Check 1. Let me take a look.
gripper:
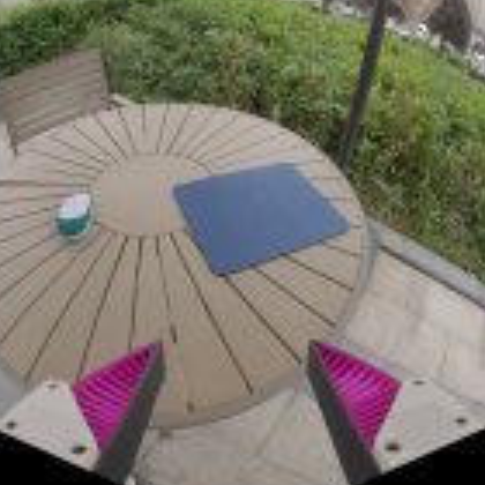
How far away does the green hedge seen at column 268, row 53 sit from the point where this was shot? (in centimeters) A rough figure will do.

Its depth is about 170 cm.

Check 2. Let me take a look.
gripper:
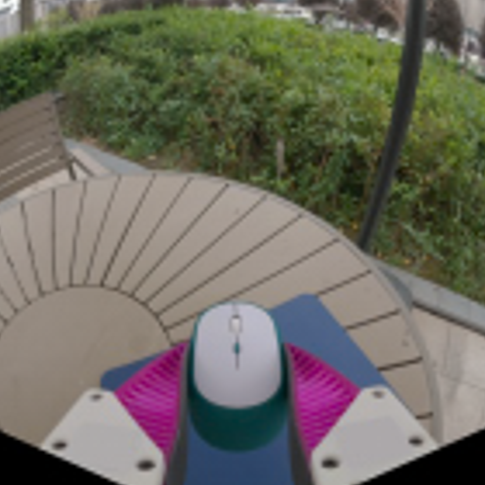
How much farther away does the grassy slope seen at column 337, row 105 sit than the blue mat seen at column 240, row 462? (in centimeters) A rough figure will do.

It's 107 cm deeper.

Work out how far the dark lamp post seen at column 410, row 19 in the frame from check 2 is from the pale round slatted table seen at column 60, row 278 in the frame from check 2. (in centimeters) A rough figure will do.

Just about 79 cm.

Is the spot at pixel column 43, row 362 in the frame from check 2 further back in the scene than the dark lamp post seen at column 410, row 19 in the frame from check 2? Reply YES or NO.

NO

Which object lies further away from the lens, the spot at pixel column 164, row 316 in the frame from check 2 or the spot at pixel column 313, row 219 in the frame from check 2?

The spot at pixel column 313, row 219 in the frame from check 2 is more distant.

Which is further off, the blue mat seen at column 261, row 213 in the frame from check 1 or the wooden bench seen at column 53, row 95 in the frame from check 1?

The wooden bench, I'd say.

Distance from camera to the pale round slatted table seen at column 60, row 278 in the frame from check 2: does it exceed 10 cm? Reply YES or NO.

YES

